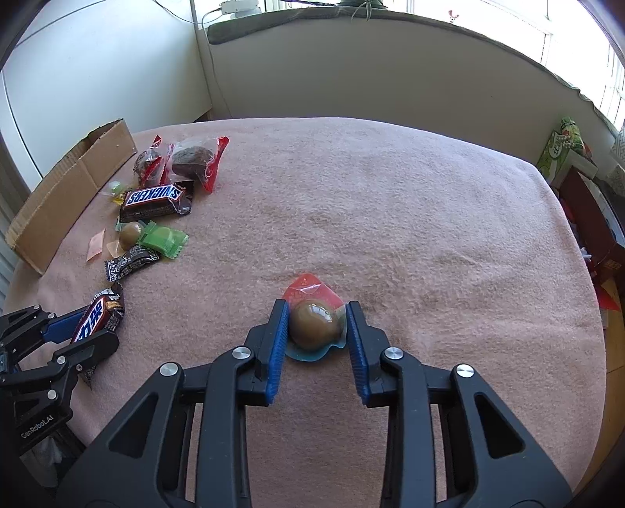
**Question:** What depth does the camera see pixel (516, 265) at?
**Answer:** approximately 13.6 cm

**Question:** Tell me the distance from the viewpoint to pixel (363, 286).
**Answer:** approximately 13.7 cm

**Question:** what is distance between pixel (249, 448) and pixel (516, 265)
**Answer:** approximately 21.2 cm

**Question:** Tell me if pixel (475, 161) is nearer to the camera than 10 cm.
**Answer:** nope

